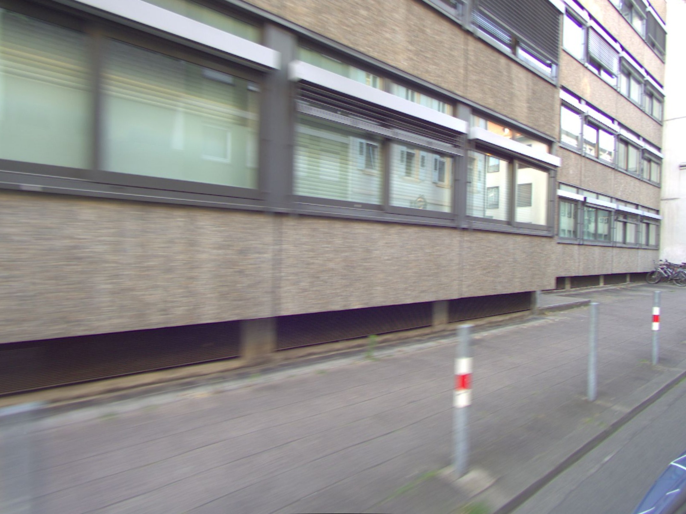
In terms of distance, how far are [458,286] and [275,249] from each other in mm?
3411

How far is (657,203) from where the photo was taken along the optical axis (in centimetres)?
2083

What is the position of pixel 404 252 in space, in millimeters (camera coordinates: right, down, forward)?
(863, -66, 5925)

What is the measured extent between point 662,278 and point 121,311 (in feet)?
77.8

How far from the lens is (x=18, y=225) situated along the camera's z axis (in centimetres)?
313

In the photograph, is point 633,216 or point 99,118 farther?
point 633,216

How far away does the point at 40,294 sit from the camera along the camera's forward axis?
322cm

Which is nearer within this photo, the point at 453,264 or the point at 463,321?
the point at 453,264

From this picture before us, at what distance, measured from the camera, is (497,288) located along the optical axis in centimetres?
750

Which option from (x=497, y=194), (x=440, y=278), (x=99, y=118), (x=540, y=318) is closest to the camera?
(x=99, y=118)

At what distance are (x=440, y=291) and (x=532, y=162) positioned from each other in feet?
12.0

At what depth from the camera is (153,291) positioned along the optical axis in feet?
12.3

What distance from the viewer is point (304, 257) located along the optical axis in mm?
4786

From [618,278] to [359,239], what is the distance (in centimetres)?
1767

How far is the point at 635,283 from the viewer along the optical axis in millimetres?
18683

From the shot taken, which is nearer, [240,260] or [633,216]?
[240,260]

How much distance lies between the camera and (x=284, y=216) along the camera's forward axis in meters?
4.62

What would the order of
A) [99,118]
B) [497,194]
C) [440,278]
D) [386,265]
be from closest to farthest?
[99,118], [386,265], [440,278], [497,194]

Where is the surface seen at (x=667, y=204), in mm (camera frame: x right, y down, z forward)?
(16578, -2588, 21704)

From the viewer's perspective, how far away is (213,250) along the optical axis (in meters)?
4.10

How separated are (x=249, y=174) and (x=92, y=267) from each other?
1773 millimetres

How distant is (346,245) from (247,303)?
4.81ft

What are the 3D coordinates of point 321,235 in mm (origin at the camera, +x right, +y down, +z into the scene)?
(-248, -239, 4950)
